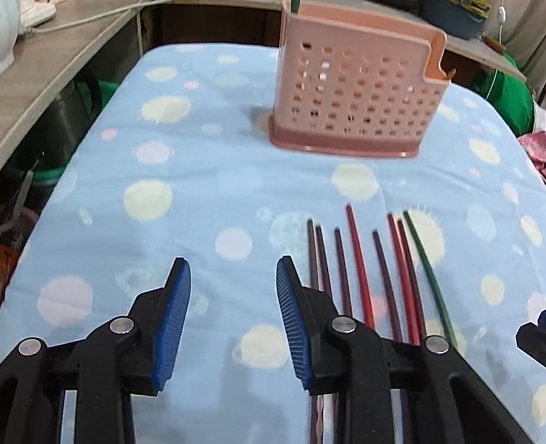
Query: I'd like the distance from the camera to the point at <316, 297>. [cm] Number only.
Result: 10
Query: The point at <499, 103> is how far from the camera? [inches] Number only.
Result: 33
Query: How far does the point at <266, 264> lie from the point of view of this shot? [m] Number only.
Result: 0.25
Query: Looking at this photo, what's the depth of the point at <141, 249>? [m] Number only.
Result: 0.24
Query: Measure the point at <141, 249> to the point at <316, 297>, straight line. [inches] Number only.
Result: 7
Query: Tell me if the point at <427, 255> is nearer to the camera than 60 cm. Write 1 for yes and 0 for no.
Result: 1
